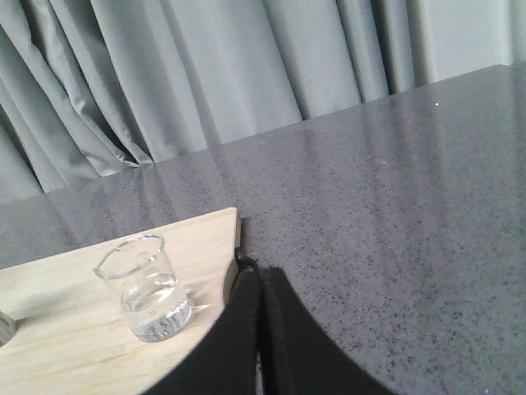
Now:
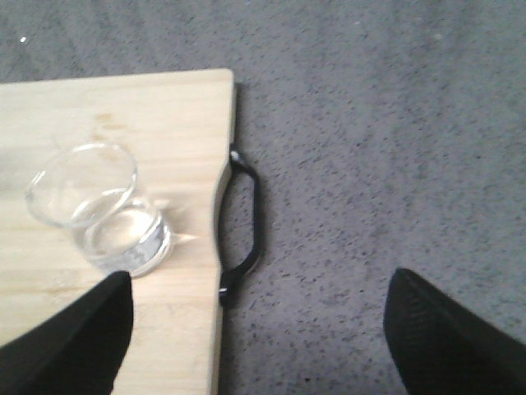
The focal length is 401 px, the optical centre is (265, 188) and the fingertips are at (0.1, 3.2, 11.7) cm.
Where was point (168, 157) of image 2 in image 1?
[190, 264]
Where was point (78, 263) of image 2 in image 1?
[124, 340]
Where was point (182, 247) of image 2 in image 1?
[200, 313]
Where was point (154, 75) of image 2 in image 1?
[182, 221]
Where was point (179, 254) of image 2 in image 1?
[198, 318]
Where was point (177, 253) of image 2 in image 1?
[197, 317]
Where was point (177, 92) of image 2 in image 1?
[197, 226]
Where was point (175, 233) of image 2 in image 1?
[195, 306]
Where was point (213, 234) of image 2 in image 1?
[222, 301]
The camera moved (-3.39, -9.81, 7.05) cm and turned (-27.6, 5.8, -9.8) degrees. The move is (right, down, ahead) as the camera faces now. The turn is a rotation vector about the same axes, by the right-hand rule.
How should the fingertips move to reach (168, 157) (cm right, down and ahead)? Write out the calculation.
Match in image 1: (190, 264)
Lens distortion: small
With the camera's turn undone = (190, 264) rotated by (27.6, -5.8, 9.8) degrees = (148, 48)
Parallax in y = 48 − 157 = -109 px
Pixels from centre = 48 − 188 = -140 px
Depth = (focal length × move down − pixels from centre × move ahead) ÷ parallax = (401 × (-9.81) − (-140) × 7.05) ÷ (-109) = (-3933.81 − (-987)) ÷ (-109) = -2946.81 ÷ (-109) = 27.0 cm
Right of the camera = (x − centre x) × depth ÷ focal length = (168 − 265) × 27.0 ÷ 401 = -6.5 cm
Down from the camera = (y − centre y) × depth ÷ focal length = (157 − 188) × 27.0 ÷ 401 = -2.1 cm
From the fingertips = (right, down, depth) − fingertips = (-6.5, -2.1, 27.0) − (0.1, 3.2, 11.7) = (-6.6, -5.3, 15.3) cm
Would closing now pinch that exact spot? no
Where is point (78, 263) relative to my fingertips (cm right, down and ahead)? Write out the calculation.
Match in image 1: (124, 340)
Lens distortion: small
With the camera's turn undone = (124, 340) rotated by (27.6, -5.8, 9.8) degrees = (77, 113)
Parallax in y = 113 − 263 = -150 px
Pixels from centre = 113 − 188 = -75 px
Depth = (focal length × move down − pixels from centre × move ahead) ÷ parallax = (401 × (-9.81) − (-75) × 7.05) ÷ (-150) = (-3933.81 − (-528.75)) ÷ (-150) = -3405.06 ÷ (-150) = 22.7 cm
Right of the camera = (x − centre x) × depth ÷ focal length = (78 − 265) × 22.7 ÷ 401 = -10.6 cm
Down from the camera = (y − centre y) × depth ÷ focal length = (263 − 188) × 22.7 ÷ 401 = 4.2 cm
From the fingertips = (right, down, depth) − fingertips = (-10.6, 4.2, 22.7) − (0.1, 3.2, 11.7) = (-10.7, 1.0, 11.0) cm
Would closing now pinch that exact spot? no
